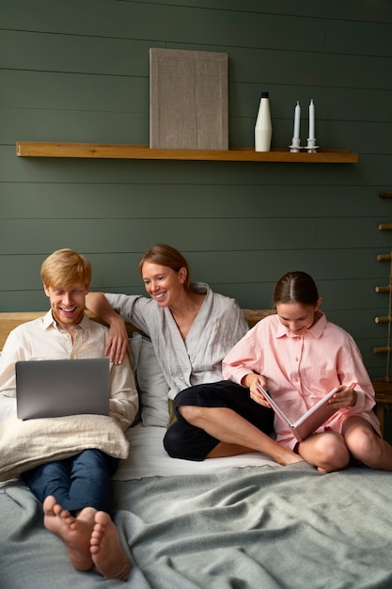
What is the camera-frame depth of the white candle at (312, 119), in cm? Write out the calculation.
Opposite edges: (311, 99), (311, 139)
Physical span parallel to the image plane ≈ 18.7 cm
Span in the image = 139 - 99 = 40 px
Focal length ≈ 710 px
Distance = focal length · physical span / span in the image = 710 · 18.7 / 40 = 331.9 cm
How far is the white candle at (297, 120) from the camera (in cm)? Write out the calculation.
Opposite edges: (297, 101), (296, 138)
Physical span parallel to the image plane ≈ 17.3 cm
Span in the image = √((297 - 296)² + (138 - 101)²) = 37 px
Distance = focal length · physical span / span in the image = 710 · 17.3 / 37 = 332.0 cm
